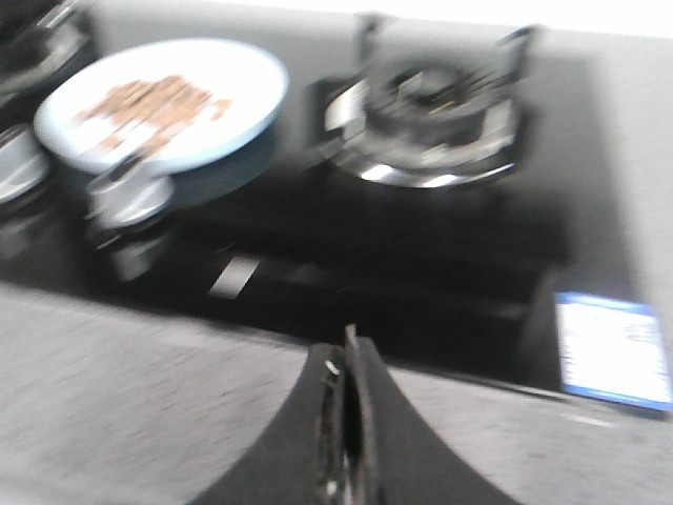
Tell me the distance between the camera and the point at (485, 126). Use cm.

It's about 39.5cm away.

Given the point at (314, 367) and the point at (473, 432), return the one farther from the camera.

That would be the point at (473, 432).

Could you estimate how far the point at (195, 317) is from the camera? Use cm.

Somewhere near 28.9cm.

